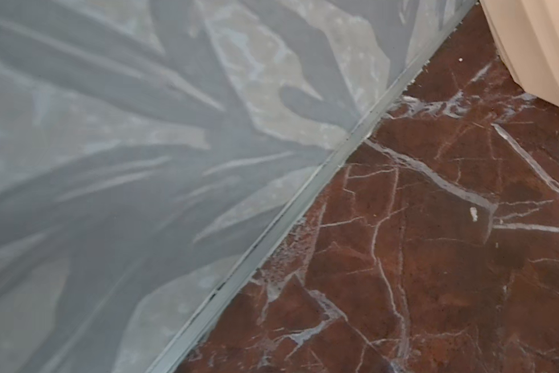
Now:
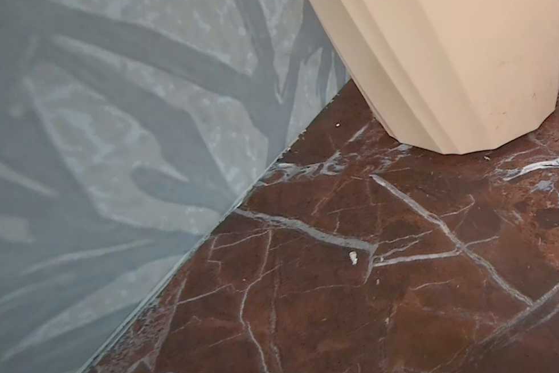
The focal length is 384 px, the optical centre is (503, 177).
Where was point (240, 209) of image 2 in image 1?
[369, 140]
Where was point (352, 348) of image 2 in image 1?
[471, 308]
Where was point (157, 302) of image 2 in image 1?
[304, 221]
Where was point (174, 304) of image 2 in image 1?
[317, 226]
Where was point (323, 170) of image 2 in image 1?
[446, 110]
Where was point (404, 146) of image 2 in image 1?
[528, 95]
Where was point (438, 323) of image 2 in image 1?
[555, 303]
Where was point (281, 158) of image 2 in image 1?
[406, 90]
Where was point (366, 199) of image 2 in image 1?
[488, 151]
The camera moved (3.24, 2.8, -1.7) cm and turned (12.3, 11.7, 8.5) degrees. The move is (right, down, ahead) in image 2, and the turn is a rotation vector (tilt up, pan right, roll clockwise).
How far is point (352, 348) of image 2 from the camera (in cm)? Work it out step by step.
In image 1: (471, 308)
Lens distortion: small, but non-square pixels can throw off triangulation
Depth by eye ≈ 18.7 cm
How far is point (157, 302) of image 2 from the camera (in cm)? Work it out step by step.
In image 1: (304, 221)
Lens distortion: small, but non-square pixels can throw off triangulation
Depth by eye ≈ 20.9 cm
